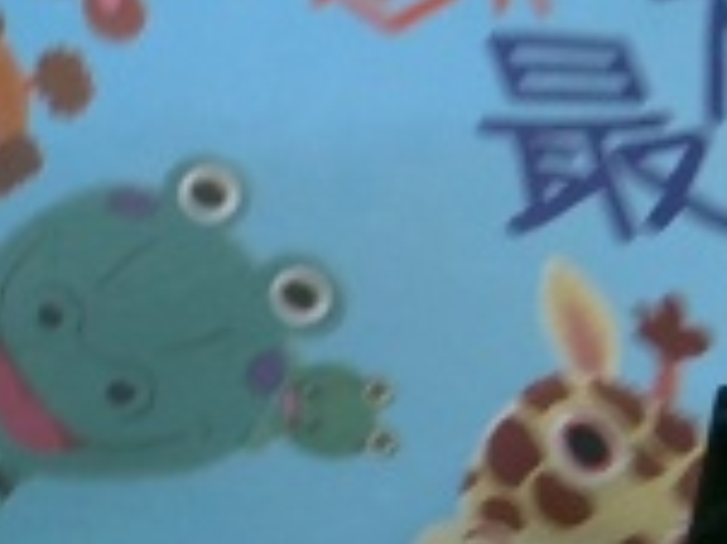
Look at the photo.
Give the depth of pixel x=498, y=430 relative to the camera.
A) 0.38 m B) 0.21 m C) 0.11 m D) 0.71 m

C

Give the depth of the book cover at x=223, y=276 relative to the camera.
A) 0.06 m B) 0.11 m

B

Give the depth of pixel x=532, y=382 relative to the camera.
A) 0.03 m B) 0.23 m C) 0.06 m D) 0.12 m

D

